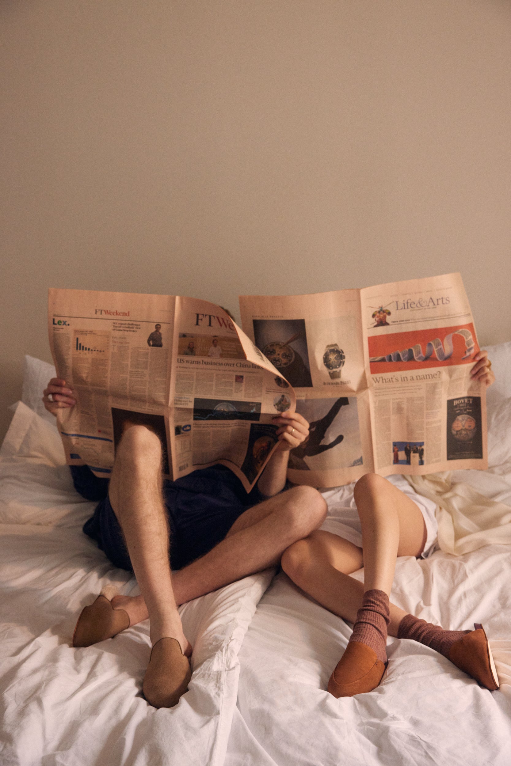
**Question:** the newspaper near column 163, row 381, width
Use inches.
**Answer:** Around 26.4 in.

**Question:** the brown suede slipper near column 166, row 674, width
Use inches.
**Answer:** Around 3.6 in.

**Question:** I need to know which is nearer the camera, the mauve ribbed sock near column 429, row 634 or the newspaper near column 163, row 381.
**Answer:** The mauve ribbed sock.

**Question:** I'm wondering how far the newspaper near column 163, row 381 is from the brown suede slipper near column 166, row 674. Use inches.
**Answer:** Around 29.4 in.

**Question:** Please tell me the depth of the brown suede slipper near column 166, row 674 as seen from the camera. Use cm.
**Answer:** Around 133.8 cm.

